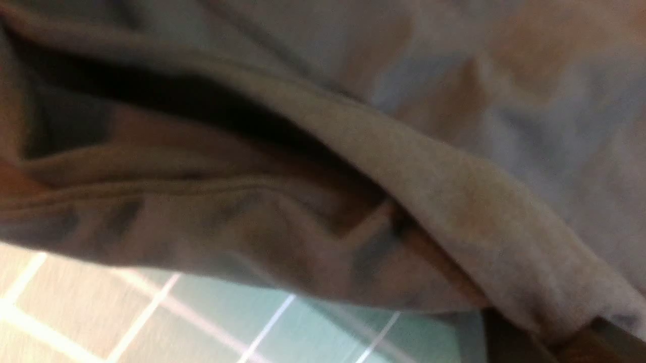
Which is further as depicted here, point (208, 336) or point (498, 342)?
point (208, 336)

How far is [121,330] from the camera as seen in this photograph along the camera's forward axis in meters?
0.207

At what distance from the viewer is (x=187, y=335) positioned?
21.3cm

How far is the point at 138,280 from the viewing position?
203 millimetres

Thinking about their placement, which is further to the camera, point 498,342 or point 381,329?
point 381,329

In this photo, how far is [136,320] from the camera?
0.207m

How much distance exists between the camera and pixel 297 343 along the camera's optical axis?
0.222 metres

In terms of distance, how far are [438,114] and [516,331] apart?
0.447 ft

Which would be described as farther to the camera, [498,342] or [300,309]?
[300,309]

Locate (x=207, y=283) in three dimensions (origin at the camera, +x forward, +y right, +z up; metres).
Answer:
(0.209, -0.057, -0.043)

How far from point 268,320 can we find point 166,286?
1.95 inches

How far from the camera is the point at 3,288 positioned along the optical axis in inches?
7.65

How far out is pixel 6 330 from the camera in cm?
19.8

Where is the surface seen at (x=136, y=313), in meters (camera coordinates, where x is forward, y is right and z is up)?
(0.206, -0.088, -0.056)

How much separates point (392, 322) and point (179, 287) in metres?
0.102

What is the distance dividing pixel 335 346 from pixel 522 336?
5.98 inches

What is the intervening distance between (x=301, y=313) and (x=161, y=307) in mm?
64

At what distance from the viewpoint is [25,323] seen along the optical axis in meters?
0.199

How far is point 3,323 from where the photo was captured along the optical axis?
0.646ft

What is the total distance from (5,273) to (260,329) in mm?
111

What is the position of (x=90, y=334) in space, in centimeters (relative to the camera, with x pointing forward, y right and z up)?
(20.4, -10.8, -6.4)
